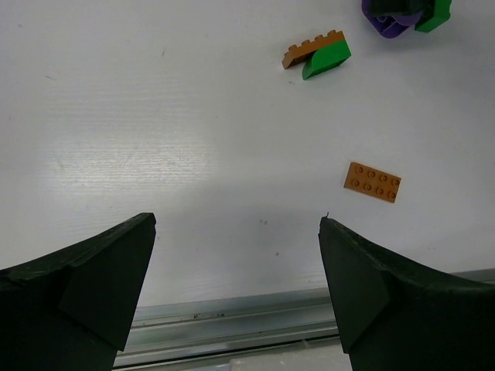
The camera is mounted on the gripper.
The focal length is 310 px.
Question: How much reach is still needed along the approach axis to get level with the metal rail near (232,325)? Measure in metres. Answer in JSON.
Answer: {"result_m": 0.017}

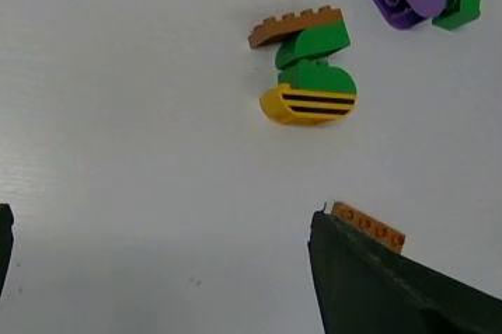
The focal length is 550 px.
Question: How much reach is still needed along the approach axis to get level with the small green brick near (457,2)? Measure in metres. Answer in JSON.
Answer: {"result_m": 0.298}

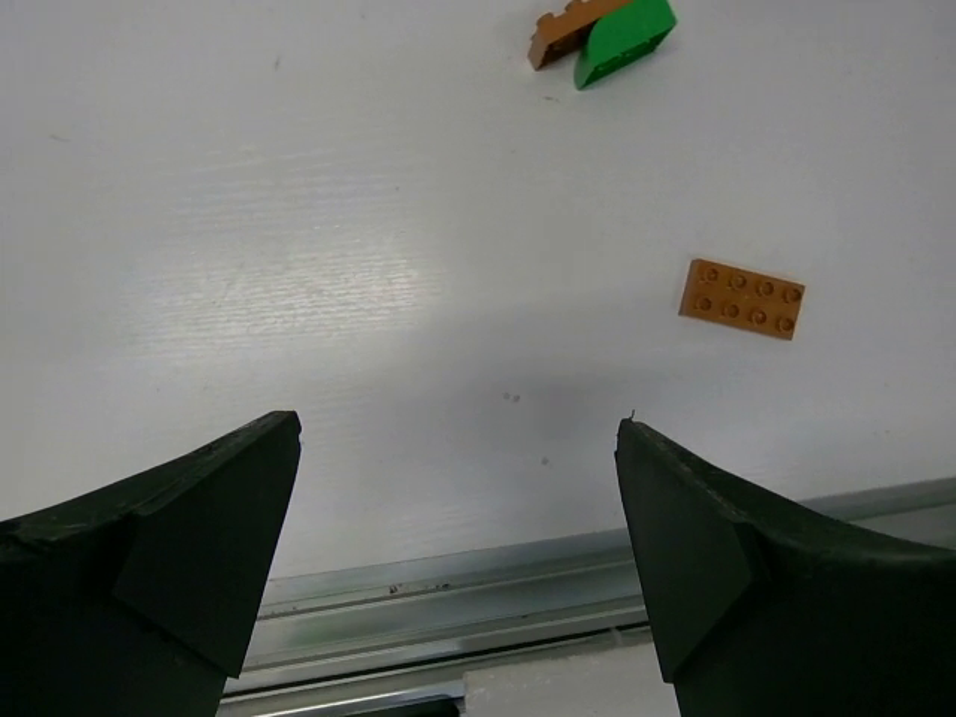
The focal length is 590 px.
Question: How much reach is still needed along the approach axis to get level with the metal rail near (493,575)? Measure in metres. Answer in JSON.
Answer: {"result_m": 0.037}

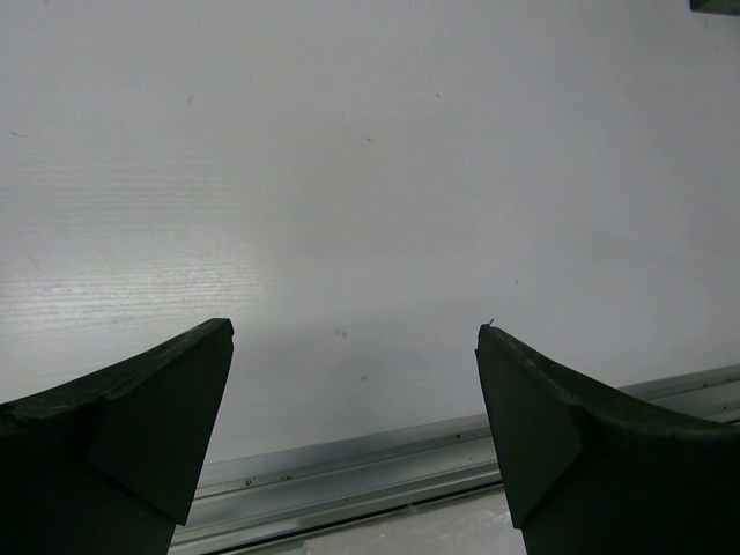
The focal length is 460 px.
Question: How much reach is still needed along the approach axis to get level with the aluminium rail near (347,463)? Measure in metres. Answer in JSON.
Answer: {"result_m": 0.036}

